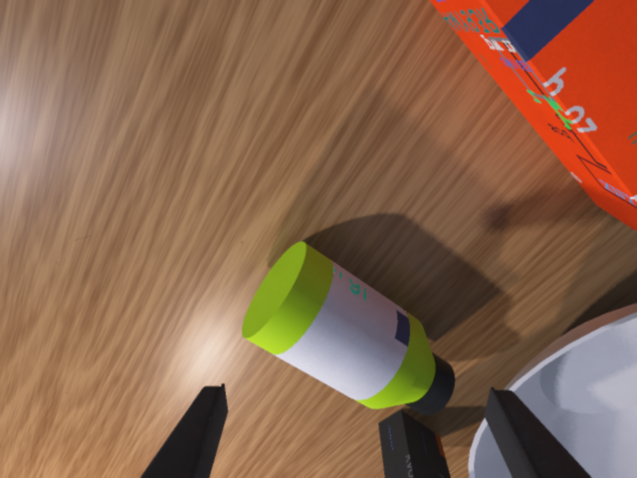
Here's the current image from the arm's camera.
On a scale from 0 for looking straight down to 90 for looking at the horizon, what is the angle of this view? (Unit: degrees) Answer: Approx. 29°
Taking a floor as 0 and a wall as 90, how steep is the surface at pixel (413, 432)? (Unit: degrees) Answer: Approx. 90°
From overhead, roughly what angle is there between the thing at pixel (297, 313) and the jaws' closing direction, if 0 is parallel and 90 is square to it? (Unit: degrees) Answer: Approx. 38°
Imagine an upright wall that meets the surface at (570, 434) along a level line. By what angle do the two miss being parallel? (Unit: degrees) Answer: Approx. 51°
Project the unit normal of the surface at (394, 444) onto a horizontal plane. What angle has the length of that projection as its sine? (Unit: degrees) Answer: Approx. 90°
